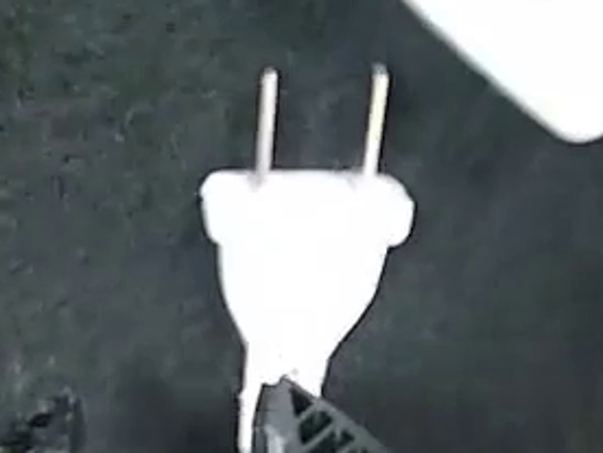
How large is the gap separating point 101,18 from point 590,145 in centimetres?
6.3

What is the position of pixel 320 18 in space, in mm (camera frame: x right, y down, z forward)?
(2, -24, 120)

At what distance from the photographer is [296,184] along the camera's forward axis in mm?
124

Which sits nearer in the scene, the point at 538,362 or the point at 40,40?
the point at 40,40

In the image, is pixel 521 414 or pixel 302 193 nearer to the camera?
pixel 302 193

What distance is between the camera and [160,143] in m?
0.122

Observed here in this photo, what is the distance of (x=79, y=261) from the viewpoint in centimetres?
12.5

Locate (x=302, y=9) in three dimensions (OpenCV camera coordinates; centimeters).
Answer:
(0.0, -2.5, 11.9)

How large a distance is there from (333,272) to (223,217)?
0.050 ft

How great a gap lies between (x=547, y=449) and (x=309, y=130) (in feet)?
0.195

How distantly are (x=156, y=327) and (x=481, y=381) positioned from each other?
4.6cm

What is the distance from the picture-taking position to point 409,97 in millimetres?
125

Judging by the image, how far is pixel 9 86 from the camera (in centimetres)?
11.6

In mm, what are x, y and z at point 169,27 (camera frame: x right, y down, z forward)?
(-16, -23, 117)

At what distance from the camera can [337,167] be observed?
0.127 m

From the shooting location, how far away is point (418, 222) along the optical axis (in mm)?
131

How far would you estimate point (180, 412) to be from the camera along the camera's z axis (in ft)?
0.443

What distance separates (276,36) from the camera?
0.393ft

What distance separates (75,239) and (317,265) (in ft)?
0.101

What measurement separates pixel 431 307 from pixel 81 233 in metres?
0.047

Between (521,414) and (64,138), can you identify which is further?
(521,414)
